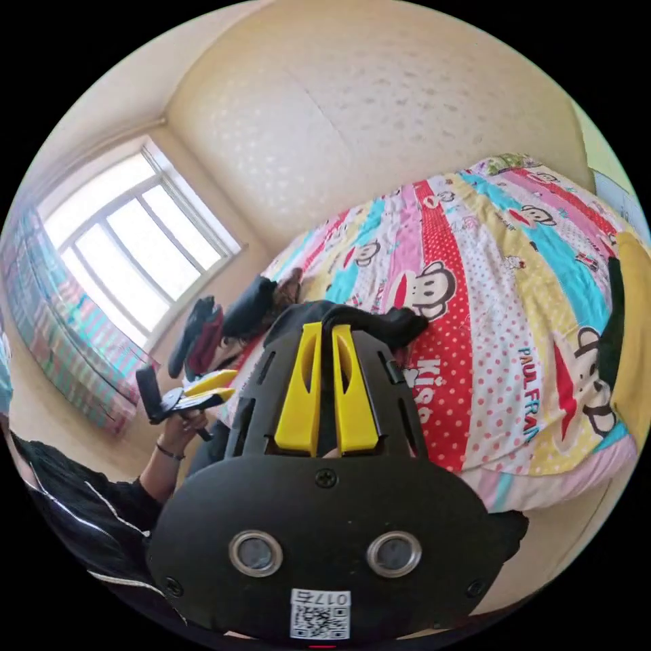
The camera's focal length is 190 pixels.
From where the picture was taken, the bed at x=488, y=272 is about 36.3 centimetres away.
From where the picture was taken, the spot at pixel x=443, y=317 is about 37.9 centimetres away.
The distance from the bed at x=488, y=272 to the spot at pixel x=466, y=464 is 43.7 centimetres.
The range from the camera to the spot at pixel x=327, y=200 is 160.2 centimetres.
The Euclidean distance from the spot at pixel x=327, y=200 to the spot at pixel x=213, y=354 measures 168.5 centimetres.
The z-distance from the camera to the spot at pixel x=386, y=276 is 62.3 centimetres.
